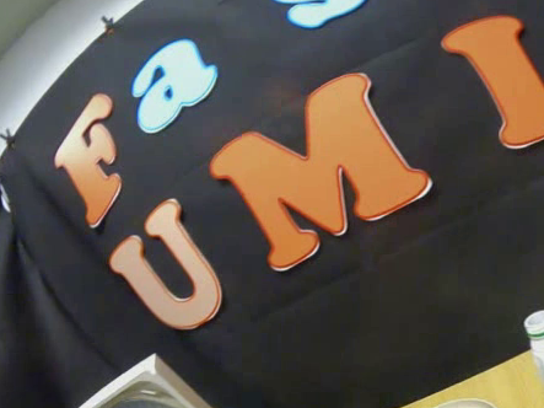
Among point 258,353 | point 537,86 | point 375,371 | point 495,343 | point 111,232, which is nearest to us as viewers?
point 537,86

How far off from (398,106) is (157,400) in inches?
27.25

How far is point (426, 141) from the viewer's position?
0.68 meters

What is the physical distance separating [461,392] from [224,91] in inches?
33.67

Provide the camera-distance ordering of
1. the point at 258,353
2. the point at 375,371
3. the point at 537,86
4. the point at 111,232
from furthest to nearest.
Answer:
the point at 111,232 > the point at 258,353 > the point at 375,371 > the point at 537,86

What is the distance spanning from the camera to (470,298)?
66.8 centimetres

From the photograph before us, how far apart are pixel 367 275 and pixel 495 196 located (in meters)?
0.31

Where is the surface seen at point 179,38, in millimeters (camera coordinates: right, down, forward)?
(-269, -466, 879)

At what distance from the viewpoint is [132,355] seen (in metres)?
1.04

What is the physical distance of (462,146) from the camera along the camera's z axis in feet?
2.15

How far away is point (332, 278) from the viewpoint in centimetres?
77.6

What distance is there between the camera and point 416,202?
2.284ft

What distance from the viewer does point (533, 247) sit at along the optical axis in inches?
24.10

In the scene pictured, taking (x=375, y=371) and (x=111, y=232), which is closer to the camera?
(x=375, y=371)

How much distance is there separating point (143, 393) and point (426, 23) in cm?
86.8

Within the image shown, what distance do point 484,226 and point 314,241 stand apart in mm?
335

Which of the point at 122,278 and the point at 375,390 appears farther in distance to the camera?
the point at 122,278

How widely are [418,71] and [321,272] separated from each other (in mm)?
492

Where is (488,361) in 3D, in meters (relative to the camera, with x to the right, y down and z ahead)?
(0.444, 0.375, 0.661)

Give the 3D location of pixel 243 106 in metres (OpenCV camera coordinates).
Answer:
(-0.074, -0.235, 0.815)

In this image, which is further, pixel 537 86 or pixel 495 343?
pixel 495 343

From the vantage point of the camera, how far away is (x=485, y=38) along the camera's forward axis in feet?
2.04

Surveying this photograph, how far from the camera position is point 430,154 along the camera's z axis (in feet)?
2.23
